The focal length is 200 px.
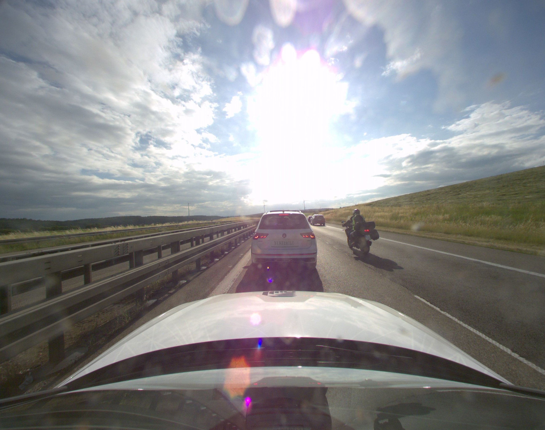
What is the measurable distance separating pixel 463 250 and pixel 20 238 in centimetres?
2502

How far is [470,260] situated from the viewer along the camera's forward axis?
21.7ft

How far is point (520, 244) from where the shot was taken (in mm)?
9689

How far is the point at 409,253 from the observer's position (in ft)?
25.5

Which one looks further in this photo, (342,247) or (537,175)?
(537,175)

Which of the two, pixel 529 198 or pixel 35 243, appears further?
pixel 529 198

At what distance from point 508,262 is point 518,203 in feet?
91.3

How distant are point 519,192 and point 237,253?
4311 centimetres

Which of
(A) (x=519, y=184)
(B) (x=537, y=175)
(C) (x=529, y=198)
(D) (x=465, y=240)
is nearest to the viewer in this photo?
(D) (x=465, y=240)

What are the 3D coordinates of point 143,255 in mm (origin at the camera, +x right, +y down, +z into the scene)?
(-2427, 745, 3723)

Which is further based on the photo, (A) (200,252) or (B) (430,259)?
(B) (430,259)

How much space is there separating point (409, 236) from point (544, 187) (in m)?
32.8

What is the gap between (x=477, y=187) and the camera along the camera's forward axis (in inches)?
1892

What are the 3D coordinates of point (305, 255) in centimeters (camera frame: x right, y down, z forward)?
(74, 104, 510)

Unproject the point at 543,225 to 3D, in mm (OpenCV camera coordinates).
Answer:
(16478, 700, 12598)

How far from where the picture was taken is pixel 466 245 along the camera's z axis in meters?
9.58

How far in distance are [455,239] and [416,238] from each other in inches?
71.8

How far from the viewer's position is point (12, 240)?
12353 millimetres

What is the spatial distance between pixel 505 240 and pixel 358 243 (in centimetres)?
982

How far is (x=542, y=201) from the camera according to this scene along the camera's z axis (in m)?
20.2

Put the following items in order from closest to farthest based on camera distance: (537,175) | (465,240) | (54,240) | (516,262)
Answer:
(516,262), (465,240), (54,240), (537,175)

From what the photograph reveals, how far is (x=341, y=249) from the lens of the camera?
8.82 m

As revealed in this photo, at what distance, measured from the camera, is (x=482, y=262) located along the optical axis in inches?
246
